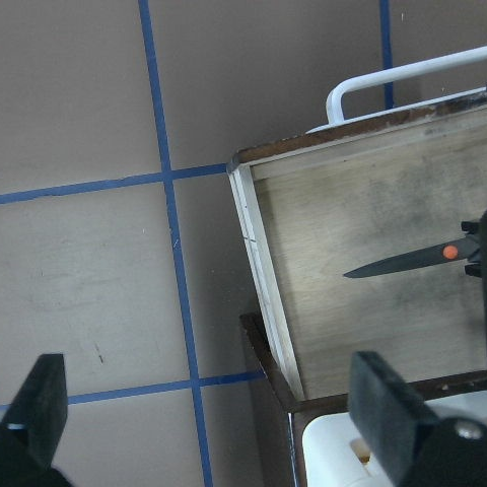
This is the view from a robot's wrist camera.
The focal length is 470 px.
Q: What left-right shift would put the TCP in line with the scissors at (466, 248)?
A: 8.1 inches right
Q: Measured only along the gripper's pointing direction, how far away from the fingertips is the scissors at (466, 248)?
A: 8.2 inches
